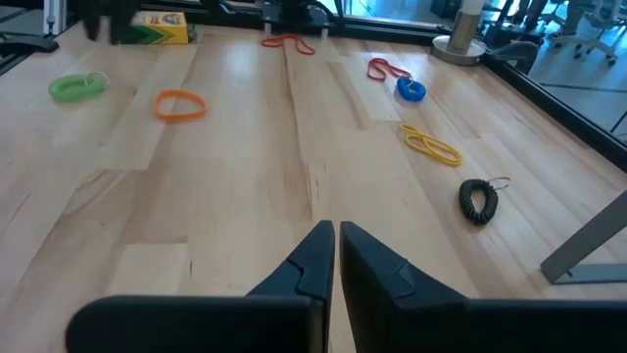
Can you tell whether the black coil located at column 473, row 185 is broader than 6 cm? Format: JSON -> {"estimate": false}
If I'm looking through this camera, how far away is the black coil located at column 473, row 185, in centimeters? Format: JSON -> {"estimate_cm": 30.4}
